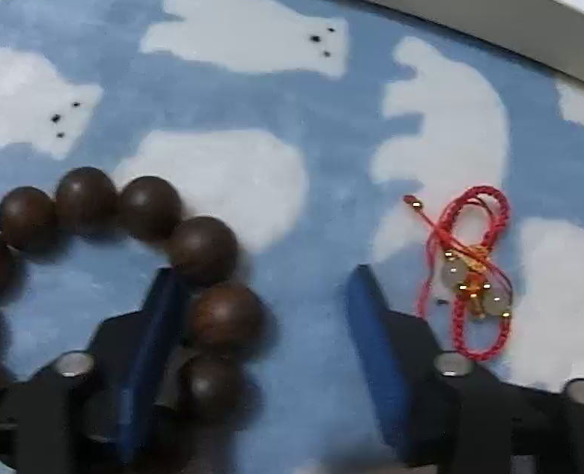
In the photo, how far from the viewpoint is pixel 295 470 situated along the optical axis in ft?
0.37

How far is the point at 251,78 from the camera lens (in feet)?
0.50

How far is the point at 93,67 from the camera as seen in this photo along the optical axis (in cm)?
14.7

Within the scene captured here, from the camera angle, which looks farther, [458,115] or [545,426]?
[458,115]

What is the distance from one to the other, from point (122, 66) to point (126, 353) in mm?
110

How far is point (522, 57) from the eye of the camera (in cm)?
16.8

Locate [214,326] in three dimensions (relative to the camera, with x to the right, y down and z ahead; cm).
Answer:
(-1.9, 2.2, 11.1)

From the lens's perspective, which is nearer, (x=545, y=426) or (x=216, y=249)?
(x=545, y=426)

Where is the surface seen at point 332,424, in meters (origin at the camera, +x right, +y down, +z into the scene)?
(0.011, 0.051, 0.117)

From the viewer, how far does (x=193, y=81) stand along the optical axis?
5.85 inches

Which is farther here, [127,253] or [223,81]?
[223,81]

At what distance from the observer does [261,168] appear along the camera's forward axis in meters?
0.14

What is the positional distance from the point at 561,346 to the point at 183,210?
12.8 centimetres

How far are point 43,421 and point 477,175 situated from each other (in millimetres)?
141

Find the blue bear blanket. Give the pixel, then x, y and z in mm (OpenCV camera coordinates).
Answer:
(335,128), at (14, -35, 147)

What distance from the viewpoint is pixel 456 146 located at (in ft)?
0.49

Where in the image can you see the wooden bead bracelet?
(102, 271)

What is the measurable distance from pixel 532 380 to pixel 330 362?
6.5 centimetres

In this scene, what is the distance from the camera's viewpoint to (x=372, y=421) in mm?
118
